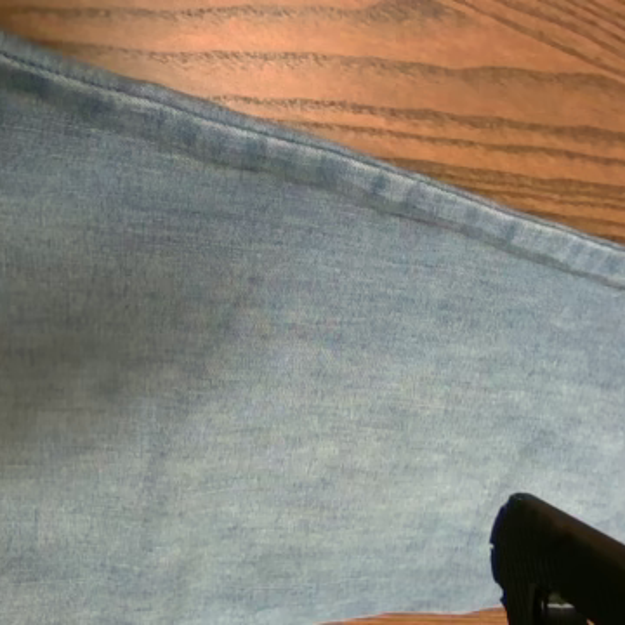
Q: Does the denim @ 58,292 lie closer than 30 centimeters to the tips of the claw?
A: yes
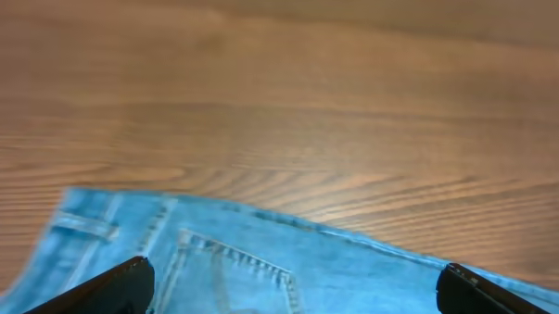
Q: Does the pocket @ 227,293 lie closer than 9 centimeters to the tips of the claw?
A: no
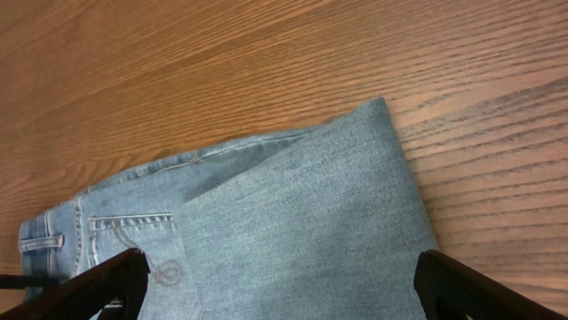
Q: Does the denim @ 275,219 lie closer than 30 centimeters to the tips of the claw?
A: yes
